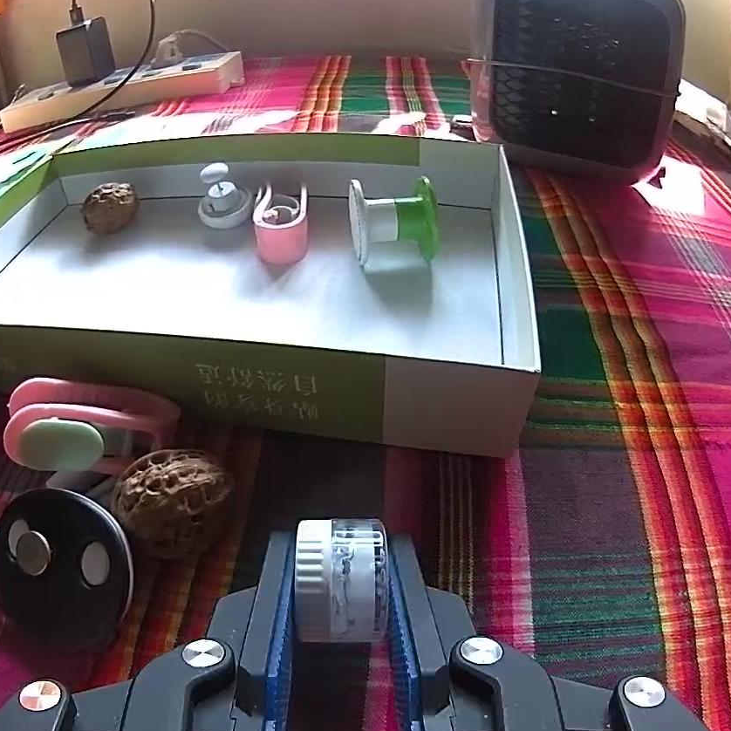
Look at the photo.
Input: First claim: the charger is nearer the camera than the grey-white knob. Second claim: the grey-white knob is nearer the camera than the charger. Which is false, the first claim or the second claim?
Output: the first claim
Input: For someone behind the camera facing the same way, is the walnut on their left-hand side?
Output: yes
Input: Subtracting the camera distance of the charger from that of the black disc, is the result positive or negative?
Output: negative
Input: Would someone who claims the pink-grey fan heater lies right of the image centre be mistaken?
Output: no
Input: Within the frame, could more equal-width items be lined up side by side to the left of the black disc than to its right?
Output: no
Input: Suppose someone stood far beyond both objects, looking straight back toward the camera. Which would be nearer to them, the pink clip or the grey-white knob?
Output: the grey-white knob
